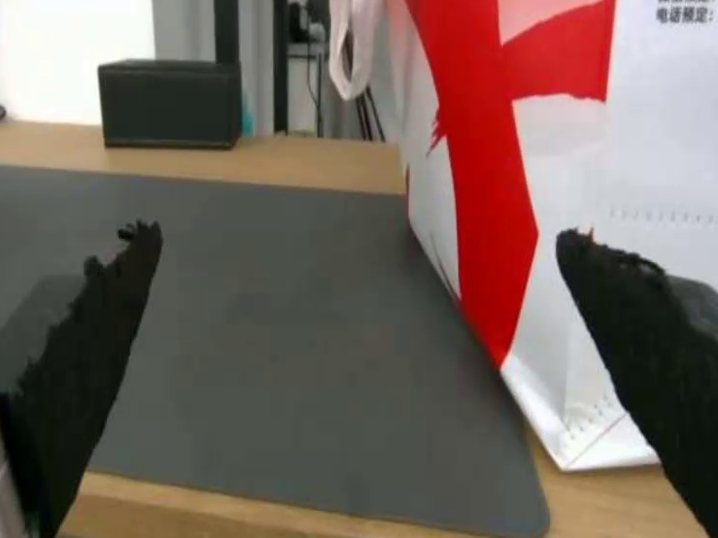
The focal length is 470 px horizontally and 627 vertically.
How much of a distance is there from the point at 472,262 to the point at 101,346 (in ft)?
0.675

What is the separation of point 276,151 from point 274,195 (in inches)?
8.01

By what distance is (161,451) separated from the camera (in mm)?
225

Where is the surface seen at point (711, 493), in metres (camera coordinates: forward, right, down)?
(0.088, 0.060, 0.029)

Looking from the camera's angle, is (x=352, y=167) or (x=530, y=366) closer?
(x=530, y=366)

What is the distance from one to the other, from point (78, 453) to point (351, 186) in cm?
51.5

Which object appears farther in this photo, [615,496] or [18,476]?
[615,496]

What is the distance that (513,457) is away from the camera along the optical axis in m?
0.237

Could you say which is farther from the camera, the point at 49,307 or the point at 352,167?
the point at 352,167

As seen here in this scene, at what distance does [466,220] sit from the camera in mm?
260

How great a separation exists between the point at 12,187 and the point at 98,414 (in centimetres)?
57.5

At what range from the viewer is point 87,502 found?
209 millimetres

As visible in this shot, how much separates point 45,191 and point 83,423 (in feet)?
1.808

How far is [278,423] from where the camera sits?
0.803 ft

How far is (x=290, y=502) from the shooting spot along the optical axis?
8.16 inches

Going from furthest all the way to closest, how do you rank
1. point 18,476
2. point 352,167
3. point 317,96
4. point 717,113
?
point 317,96 → point 352,167 → point 717,113 → point 18,476

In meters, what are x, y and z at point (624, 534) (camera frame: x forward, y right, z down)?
(0.208, 0.109, 0.082)

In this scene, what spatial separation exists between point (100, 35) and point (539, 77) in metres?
0.854

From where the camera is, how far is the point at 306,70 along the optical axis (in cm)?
195.0

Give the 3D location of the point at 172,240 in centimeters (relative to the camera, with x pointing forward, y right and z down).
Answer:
(41.7, -17.1, -2.0)

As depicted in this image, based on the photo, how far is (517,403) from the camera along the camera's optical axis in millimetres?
269

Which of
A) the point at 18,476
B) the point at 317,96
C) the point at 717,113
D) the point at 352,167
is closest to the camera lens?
the point at 18,476

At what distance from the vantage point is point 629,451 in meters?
0.230
